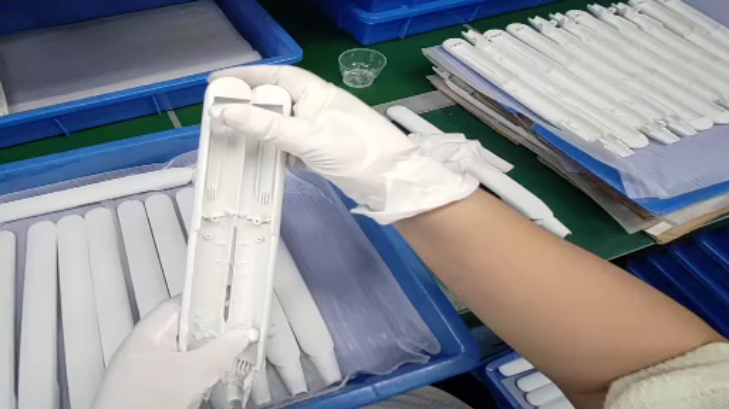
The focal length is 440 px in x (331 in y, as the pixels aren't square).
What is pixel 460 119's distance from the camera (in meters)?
0.623

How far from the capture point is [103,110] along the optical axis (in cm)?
48.2

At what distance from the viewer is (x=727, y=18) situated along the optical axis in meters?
0.712

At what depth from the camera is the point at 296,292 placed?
0.421 meters

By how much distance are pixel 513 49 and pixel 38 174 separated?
24.87 inches

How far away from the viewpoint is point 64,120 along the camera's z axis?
0.470 meters

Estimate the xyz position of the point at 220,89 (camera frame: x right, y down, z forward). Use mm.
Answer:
(-81, -85, 231)

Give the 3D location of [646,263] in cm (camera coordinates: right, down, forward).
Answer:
(58.5, 16.0, 114.1)

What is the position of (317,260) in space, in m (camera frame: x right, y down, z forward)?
(-0.052, 0.074, 0.457)

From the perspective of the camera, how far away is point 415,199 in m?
0.251

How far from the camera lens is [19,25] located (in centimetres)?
59.7

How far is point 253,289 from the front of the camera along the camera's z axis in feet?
0.987

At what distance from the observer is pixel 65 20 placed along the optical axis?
62.3 cm
